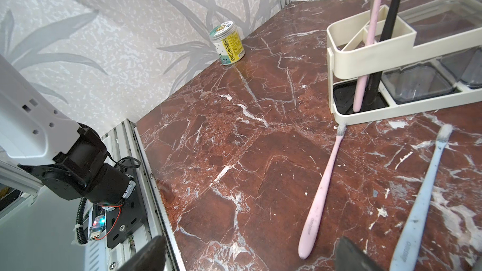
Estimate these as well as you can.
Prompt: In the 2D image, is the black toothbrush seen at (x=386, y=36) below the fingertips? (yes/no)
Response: No.

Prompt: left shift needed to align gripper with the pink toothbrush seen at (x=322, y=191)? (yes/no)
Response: No.

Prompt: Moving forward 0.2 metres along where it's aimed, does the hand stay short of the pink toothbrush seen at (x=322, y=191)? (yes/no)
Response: No.

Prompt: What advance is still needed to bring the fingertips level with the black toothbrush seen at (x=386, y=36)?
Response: 17.6 centimetres.

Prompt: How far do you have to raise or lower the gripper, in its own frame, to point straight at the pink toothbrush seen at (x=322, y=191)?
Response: 6.6 centimetres down.

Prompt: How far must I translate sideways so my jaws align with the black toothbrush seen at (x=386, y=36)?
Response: 15.8 centimetres to the right.

